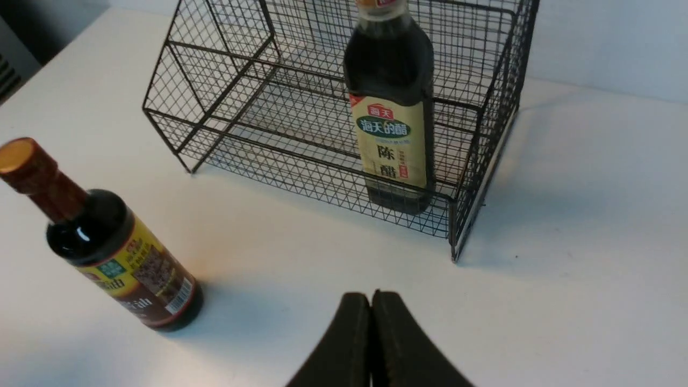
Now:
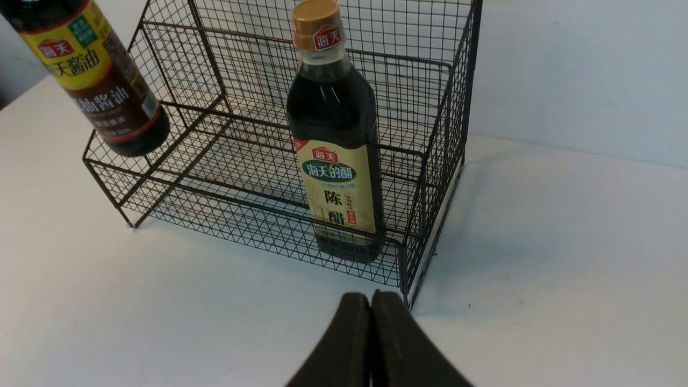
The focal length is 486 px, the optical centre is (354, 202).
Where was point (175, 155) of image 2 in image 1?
[228, 101]
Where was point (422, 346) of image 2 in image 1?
on the gripper
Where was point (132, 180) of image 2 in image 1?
[188, 129]
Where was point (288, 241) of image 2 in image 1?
[339, 192]
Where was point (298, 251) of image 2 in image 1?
[348, 201]
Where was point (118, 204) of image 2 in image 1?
[176, 151]
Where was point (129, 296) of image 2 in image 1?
[192, 239]
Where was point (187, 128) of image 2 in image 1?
[238, 73]
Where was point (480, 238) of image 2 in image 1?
[532, 190]
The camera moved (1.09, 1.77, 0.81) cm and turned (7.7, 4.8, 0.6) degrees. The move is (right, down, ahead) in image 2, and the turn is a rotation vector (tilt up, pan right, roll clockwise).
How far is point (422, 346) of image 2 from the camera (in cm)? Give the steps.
In image 1: it moves with the camera, so can't triangulate
Depth by eye: about 8.8 cm
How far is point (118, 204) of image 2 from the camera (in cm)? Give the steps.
In image 1: (176, 151)
Lens distortion: small
Without the rotation = (176, 151) rotated by (-7.7, -4.8, -0.6) degrees = (129, 218)
Shift in y = 218 - 204 = 14 px
Pixels from centre = 218 - 202 = 16 px
Depth = (focal length * move down - pixels from centre * move ahead) / shift = (486 * 1.77 - 16 * 0.81) / 14 = (860.22 - 12.96) / 14 = 847.26 / 14 = 60.5 cm
